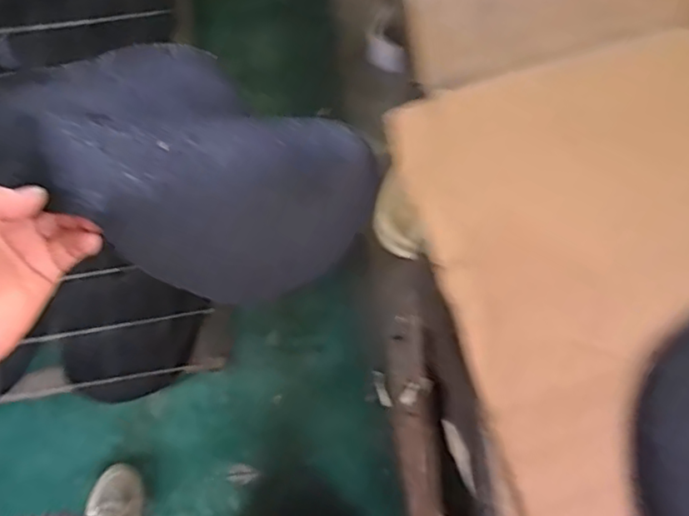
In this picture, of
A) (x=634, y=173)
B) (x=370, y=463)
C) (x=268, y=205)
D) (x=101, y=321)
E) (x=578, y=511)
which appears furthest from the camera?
(x=370, y=463)

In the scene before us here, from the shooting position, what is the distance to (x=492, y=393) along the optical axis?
1.817 ft

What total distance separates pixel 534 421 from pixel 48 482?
38.97 inches

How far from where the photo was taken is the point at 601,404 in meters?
0.56

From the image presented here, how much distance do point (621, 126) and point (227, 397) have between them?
900 mm

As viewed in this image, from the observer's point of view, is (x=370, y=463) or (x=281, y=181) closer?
(x=281, y=181)

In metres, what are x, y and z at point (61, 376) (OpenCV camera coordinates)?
(-0.501, 0.210, 1.075)

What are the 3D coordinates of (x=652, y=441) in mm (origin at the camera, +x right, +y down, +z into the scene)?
(262, 157, 545)

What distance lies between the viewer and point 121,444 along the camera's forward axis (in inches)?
46.89

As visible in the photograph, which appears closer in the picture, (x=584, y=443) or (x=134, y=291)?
(x=584, y=443)

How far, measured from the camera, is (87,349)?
1.07m

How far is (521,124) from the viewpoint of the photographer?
22.88 inches

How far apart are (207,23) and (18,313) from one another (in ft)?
3.87

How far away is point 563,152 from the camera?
0.59m

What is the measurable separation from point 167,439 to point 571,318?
34.09 inches

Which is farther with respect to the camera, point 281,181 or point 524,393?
point 524,393

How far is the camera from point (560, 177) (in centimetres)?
58.7

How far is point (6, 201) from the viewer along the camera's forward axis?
32.8cm

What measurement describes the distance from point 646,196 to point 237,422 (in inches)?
35.31

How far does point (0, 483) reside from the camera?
1143 millimetres

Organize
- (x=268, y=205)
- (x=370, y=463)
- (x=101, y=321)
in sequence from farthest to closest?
1. (x=370, y=463)
2. (x=101, y=321)
3. (x=268, y=205)

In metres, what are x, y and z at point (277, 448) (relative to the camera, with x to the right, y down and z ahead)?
(-0.134, 0.379, 1.235)

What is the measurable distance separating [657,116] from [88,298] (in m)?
0.91
